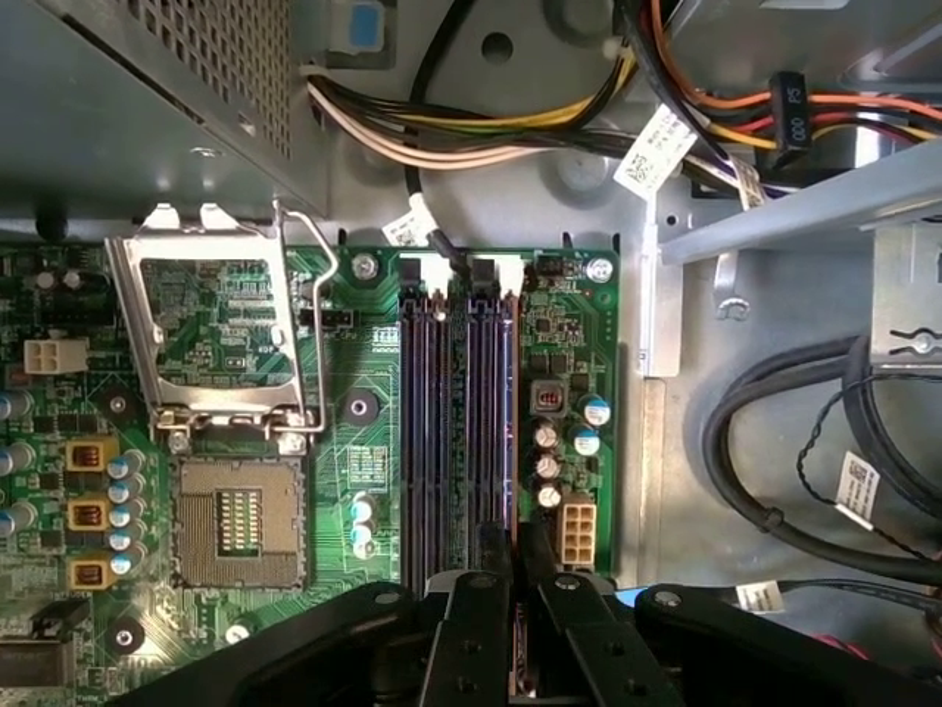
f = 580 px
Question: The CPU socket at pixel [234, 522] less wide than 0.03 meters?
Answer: Nope

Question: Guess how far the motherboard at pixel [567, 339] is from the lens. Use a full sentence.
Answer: From where the picture was taken, the motherboard at pixel [567, 339] is about 18.1 centimeters away.

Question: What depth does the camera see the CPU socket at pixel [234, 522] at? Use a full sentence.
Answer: The range from the camera to the CPU socket at pixel [234, 522] is 18.1 centimeters.

